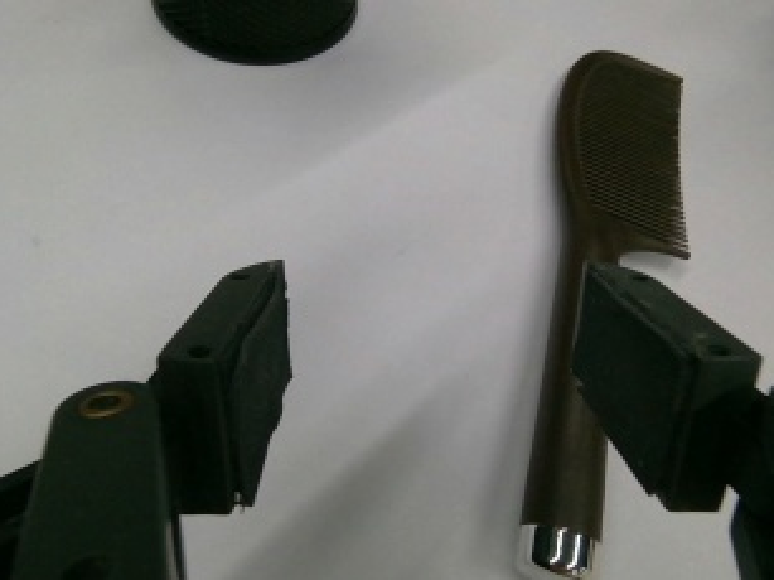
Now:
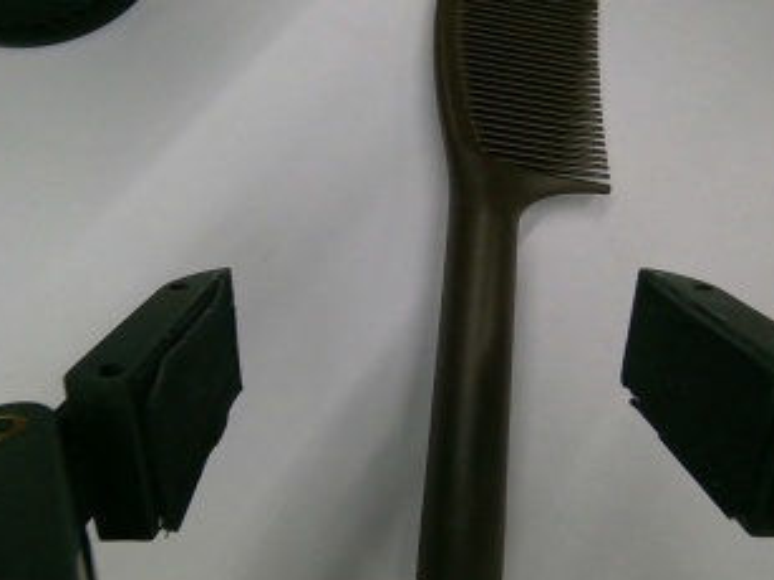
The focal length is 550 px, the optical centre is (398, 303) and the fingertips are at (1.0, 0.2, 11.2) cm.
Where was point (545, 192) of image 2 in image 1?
[637, 246]
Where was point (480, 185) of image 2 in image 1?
[588, 227]
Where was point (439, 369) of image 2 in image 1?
[550, 362]
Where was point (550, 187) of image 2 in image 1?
[640, 243]
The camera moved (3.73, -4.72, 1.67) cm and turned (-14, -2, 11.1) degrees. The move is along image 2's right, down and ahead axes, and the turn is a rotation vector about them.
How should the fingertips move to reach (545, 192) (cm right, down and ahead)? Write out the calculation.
Same point in image 1: (637, 246)
Lens distortion: small
Without the rotation = (637, 246) rotated by (14, 2, -11.1) degrees = (647, 50)
Parallax in y = 50 − 192 = -142 px
Pixels from centre = 50 − 303 = -253 px
Depth = (focal length × move down − pixels from centre × move ahead) / parallax = (550 × (-4.72) − (-253) × 1.67) / (-142) = (-2596 − (-422.51)) / (-142) = -2173.49 / (-142) = 15.3 cm
Right of the camera = (x − centre x) × depth / focal length = (545 − 398) × 15.3 / 550 = 4.1 cm
Down from the camera = (y − centre y) × depth / focal length = (192 − 303) × 15.3 / 550 = -3.1 cm
Offset = (right, down, depth) − fingertips = (4.1, -3.1, 15.3) − (1.0, 0.2, 11.2) = (3.1, -3.3, 4.1) cm
Between the fingers? no
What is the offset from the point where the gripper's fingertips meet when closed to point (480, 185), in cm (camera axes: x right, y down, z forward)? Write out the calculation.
Same point in image 1: (588, 227)
Lens distortion: small
Without the rotation = (588, 227) rotated by (14, 2, -11.1) degrees = (592, 39)
Parallax in y = 39 − 185 = -146 px
Pixels from centre = 39 − 303 = -264 px
Depth = (focal length × move down − pixels from centre × move ahead) / parallax = (550 × (-4.72) − (-264) × 1.67) / (-146) = (-2596 − (-440.88)) / (-146) = -2155.12 / (-146) = 14.8 cm
Right of the camera = (x − centre x) × depth / focal length = (480 − 398) × 14.8 / 550 = 2.2 cm
Down from the camera = (y − centre y) × depth / focal length = (185 − 303) × 14.8 / 550 = -3.2 cm
Offset = (right, down, depth) − fingertips = (2.2, -3.2, 14.8) − (1.0, 0.2, 11.2) = (1.2, -3.4, 3.6) cm
Between the fingers? no
